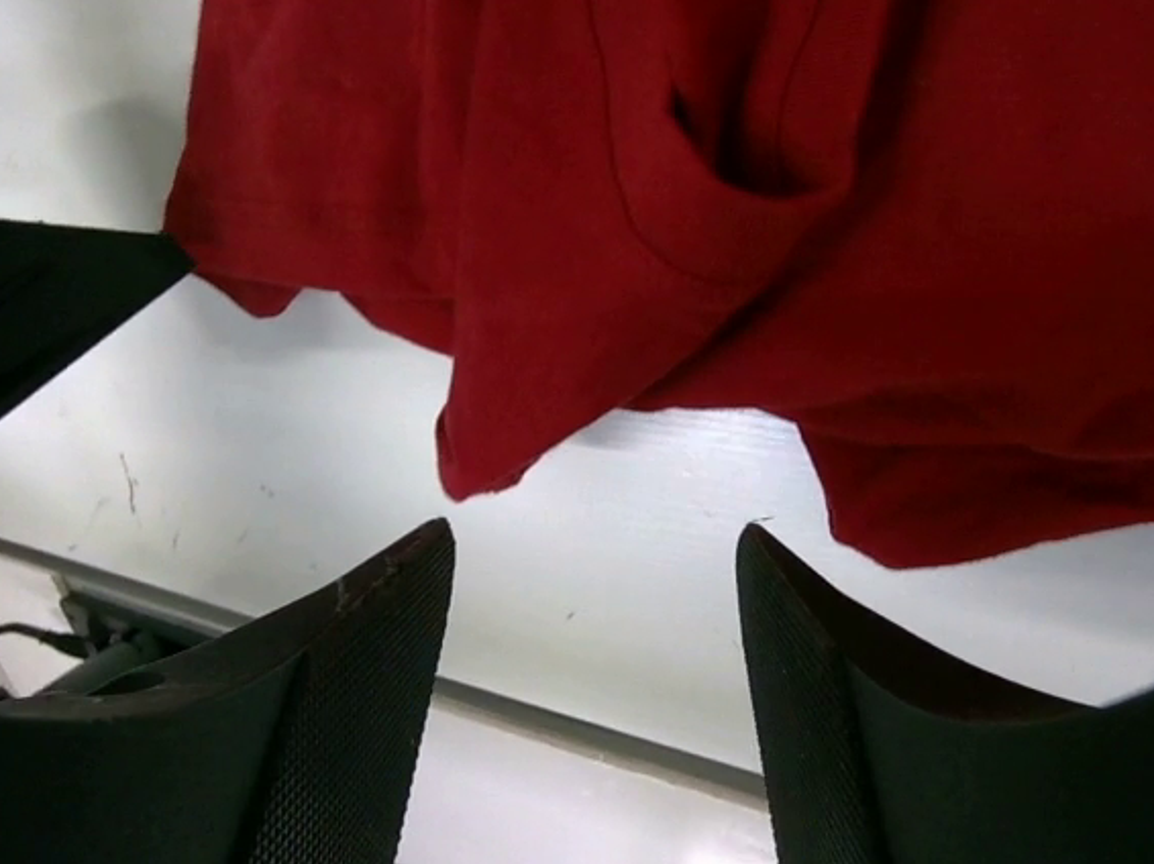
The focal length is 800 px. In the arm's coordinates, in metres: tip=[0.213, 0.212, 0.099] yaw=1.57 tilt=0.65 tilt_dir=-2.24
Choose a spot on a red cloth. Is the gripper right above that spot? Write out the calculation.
Red cloth: at (920, 208)
Going straight down, the gripper lands at: (771, 378)
Error right in the image ≈ 0.037 m
Error up in the image ≈ 0.054 m
Image right, in the arm's axes = (cos(yaw), sin(yaw)) = (cos(1.57), sin(1.57)) = (0.001, 1.000)
Image up, in the arm's axes = (-sin(yaw), cos(yaw)) = (-1.000, 0.001)
Move = error right × image right + error up × image up = 0.037 × (0.001, 1.000) + 0.054 × (-1.000, 0.001) = (-0.054, 0.037) m
New position = tip + move = (0.213, 0.212) + (-0.054, 0.037) = (0.159, 0.249) m
Distance to move = √((-0.054)² + 0.037²) = 0.065 m
Lined up (within 0.02 m)? 0.065 ≥ 0.02, so no
